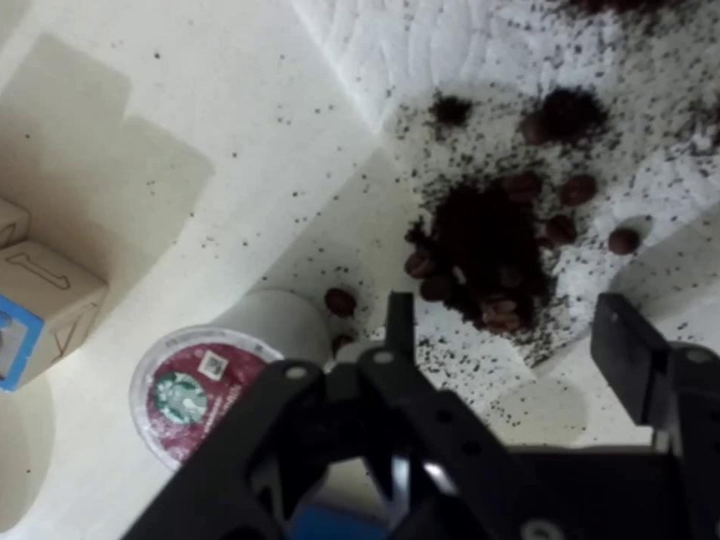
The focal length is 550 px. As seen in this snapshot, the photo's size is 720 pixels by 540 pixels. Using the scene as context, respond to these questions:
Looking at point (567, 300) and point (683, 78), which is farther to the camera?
point (567, 300)

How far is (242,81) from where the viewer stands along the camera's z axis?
0.161 metres

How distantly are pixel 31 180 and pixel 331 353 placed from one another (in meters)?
0.110

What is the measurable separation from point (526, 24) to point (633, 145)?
4.4 cm

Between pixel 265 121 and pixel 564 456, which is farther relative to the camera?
pixel 265 121

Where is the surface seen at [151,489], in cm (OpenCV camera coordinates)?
(-7.9, 8.4, 21.6)

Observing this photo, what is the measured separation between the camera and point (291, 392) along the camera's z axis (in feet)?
0.375

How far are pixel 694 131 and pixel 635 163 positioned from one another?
17 millimetres

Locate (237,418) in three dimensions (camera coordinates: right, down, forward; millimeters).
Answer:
(-23, 28, 105)

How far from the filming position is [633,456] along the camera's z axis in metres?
0.092

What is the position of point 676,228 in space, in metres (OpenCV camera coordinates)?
(0.090, -0.012, 0.151)

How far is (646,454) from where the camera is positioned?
0.092 m

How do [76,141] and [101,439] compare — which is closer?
[76,141]

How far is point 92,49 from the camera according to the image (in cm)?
16.6

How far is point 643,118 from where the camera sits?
0.144m

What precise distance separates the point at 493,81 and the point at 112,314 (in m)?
0.145

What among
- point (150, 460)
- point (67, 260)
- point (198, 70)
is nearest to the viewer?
point (198, 70)

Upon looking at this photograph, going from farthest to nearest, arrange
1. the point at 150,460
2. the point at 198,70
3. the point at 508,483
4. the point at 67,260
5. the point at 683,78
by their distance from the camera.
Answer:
the point at 150,460 > the point at 67,260 > the point at 198,70 > the point at 683,78 > the point at 508,483

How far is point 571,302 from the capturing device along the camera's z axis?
0.163 m

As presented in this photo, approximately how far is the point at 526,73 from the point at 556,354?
8.5 centimetres

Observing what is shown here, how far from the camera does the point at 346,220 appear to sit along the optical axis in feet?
0.554

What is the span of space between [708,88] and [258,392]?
0.136 m

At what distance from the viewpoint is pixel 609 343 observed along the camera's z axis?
16.0 centimetres
